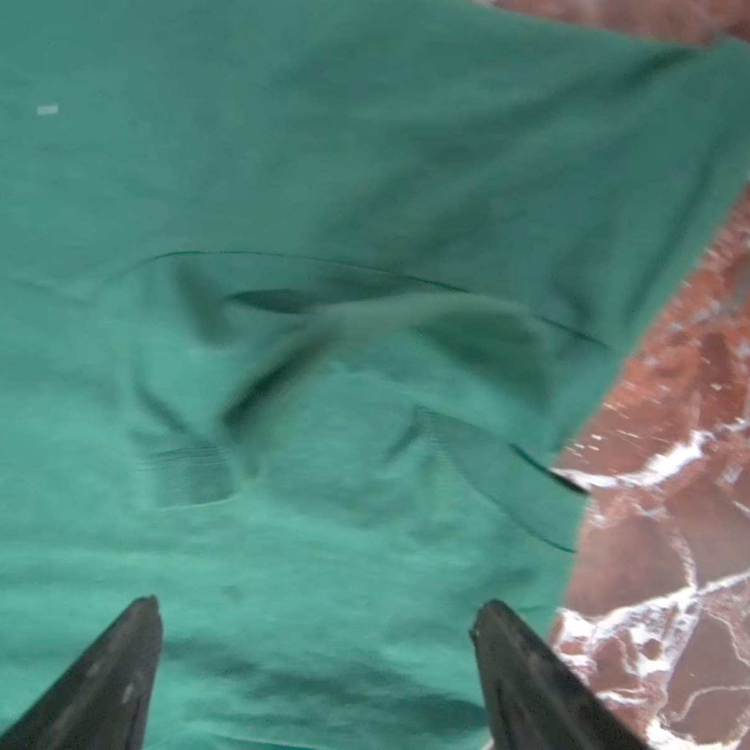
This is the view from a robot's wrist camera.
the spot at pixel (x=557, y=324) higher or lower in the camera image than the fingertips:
Higher.
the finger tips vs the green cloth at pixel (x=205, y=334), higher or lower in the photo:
Lower.
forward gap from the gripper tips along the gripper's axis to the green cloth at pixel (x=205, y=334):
118 millimetres.
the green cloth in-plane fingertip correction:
Left 47 millimetres, up 17 millimetres.
